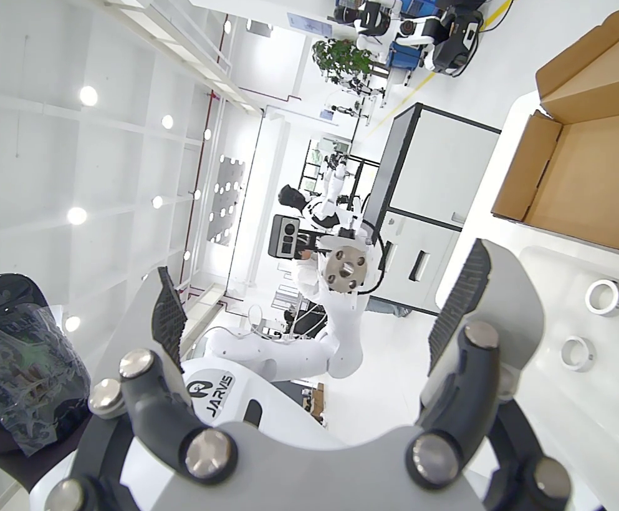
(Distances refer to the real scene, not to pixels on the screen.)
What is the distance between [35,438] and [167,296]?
0.40 metres

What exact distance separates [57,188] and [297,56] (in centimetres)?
469.3

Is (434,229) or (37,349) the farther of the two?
(434,229)

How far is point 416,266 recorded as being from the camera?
1.19 m

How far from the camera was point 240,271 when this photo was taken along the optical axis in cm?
676.3

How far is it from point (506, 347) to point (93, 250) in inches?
193.36

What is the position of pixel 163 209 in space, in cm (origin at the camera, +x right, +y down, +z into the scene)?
(-259.1, -76.3, 533.3)

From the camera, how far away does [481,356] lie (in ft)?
0.23

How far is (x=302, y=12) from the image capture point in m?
3.44

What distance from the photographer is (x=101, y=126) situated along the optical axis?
12.139 ft

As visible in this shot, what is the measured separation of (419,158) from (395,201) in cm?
17.1

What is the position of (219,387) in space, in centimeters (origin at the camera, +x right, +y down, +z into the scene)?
(-11.6, 16.9, 38.0)

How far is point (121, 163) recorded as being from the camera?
13.661ft

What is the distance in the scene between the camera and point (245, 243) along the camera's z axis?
21.927ft

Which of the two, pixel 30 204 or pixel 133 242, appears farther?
pixel 133 242

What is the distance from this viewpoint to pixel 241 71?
5.92 m

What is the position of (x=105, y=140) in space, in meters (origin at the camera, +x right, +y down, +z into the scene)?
(-2.584, -1.429, 3.793)

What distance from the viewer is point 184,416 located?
6.6 cm

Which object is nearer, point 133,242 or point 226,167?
point 133,242

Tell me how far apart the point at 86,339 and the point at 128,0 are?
13.748 ft

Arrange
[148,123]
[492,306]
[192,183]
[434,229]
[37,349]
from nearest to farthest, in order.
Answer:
[492,306]
[37,349]
[434,229]
[148,123]
[192,183]

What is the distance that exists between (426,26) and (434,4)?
68.7 cm

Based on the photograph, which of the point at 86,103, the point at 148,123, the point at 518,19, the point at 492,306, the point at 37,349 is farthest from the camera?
the point at 148,123
